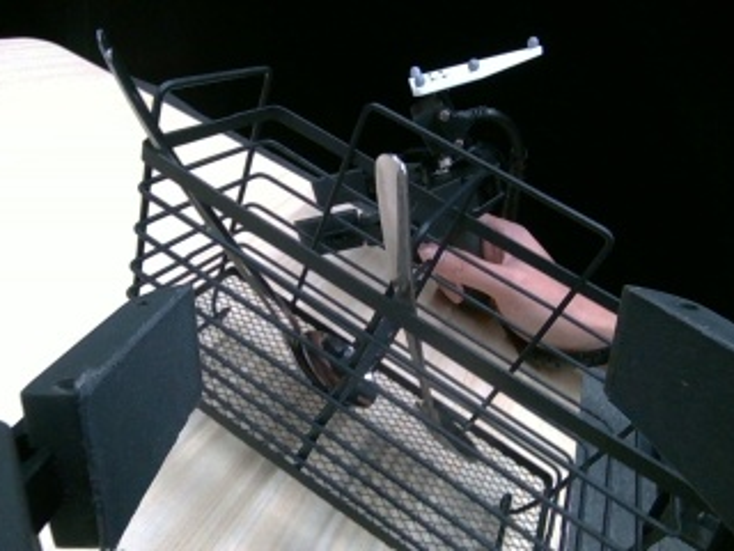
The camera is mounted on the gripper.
how much deeper in the frame is point x=345, y=478 than the silver spoon @ x=395, y=226
approximately 12 centimeters
If you stretched a string from the silver spoon @ x=395, y=226 straight to point x=262, y=506, how long would it be?
approximately 16 centimeters
Work out how far point x=262, y=506 is from the camera's viewpoint.
approximately 22 centimeters
